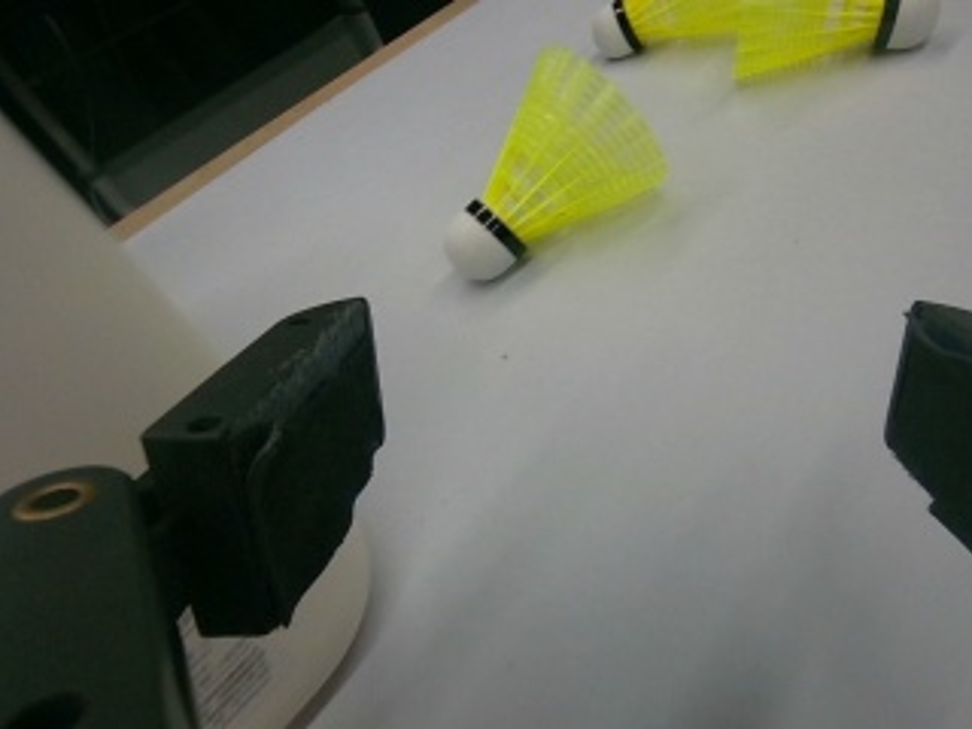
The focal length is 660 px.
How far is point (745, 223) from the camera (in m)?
0.231
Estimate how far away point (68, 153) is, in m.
1.312
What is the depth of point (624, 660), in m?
0.139
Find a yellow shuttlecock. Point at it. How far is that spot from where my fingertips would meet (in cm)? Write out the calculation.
Where the fingertips would meet: pixel (651, 402), depth: about 11.2 cm
Yellow shuttlecock: pixel (794, 31), depth: about 28.3 cm
Ahead = object depth - fingertip depth = 28.3 - 11.2 = 17.1 cm
Right of the fingertips: about 7.8 cm
Down from the fingertips: about -15.0 cm
Straight-line distance = sqrt(ahead^2 + right^2 + down^2) = sqrt(17.1^2 + 7.8^2 + (-15.0)^2) = 24.0 cm
